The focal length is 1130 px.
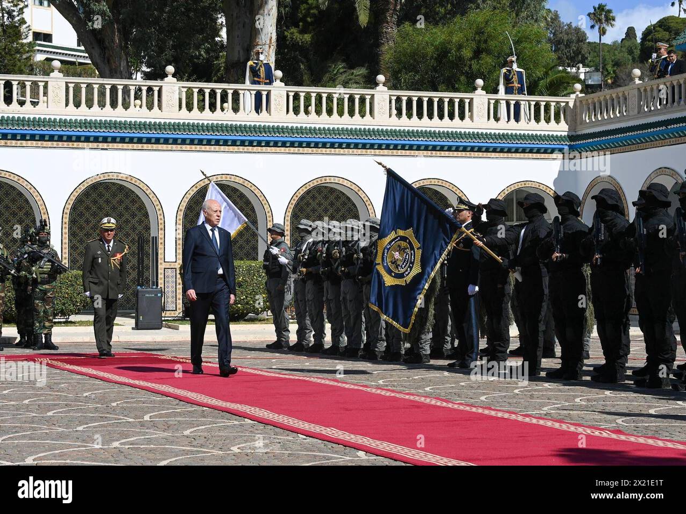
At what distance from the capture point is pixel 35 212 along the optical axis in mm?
23861

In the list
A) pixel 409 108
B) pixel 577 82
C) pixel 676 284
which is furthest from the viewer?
pixel 577 82

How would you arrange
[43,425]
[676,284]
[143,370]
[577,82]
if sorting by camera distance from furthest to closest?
[577,82]
[143,370]
[676,284]
[43,425]

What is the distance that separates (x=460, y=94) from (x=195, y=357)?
15499mm

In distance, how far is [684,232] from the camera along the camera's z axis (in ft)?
33.6

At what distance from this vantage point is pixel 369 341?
14735 mm

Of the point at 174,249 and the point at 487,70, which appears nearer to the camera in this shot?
the point at 174,249

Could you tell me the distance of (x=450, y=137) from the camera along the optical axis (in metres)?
25.9

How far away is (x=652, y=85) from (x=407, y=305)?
13.2 meters

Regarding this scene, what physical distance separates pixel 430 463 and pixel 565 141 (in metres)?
21.0

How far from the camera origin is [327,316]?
1540 centimetres

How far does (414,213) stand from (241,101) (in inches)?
480

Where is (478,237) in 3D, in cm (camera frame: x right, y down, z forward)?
(160, -23, 1331)

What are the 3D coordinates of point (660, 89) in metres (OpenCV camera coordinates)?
(6.73, -3.55, 23.87)

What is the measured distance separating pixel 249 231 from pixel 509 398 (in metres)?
16.6

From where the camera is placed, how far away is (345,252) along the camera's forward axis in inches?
592

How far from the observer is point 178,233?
79.8 ft

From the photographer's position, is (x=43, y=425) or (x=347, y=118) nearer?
(x=43, y=425)

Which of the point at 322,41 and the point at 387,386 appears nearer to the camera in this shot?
the point at 387,386

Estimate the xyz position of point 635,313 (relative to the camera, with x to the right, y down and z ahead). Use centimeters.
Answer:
(627, 122, 2415)

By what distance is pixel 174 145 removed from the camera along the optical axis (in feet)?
79.8

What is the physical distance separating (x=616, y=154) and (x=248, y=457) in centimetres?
1969

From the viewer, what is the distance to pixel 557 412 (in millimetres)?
9183
